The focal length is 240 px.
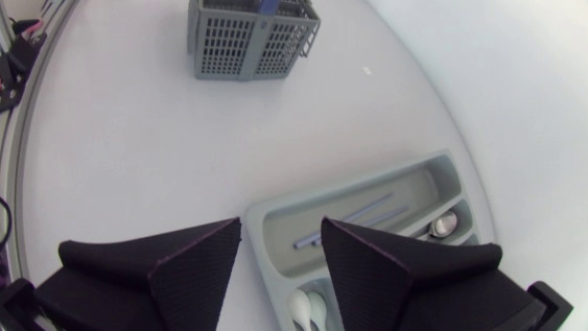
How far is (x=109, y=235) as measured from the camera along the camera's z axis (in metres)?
0.183

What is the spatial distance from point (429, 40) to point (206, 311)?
0.758m

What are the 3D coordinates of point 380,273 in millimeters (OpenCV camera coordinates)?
(27, 33, 65)

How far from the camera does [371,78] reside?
1.461ft

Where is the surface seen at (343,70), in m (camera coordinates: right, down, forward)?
(0.095, -0.180, 0.420)

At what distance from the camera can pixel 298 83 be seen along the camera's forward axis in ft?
1.182

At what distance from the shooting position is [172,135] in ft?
0.831

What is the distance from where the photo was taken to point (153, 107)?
256mm

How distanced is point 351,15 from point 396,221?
56.5 centimetres

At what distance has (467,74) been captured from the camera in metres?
0.472

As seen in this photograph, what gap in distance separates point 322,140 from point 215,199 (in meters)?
0.167

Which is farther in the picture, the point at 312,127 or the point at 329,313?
the point at 312,127

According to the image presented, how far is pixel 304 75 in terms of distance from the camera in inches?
14.69

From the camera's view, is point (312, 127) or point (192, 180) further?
point (312, 127)

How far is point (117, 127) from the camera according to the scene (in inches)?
8.97

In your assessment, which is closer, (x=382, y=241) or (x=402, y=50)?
(x=382, y=241)

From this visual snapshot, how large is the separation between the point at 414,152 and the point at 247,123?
0.997 feet

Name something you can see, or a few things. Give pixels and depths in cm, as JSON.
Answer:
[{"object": "basket", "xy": [253, 28], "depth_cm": 23.6}]
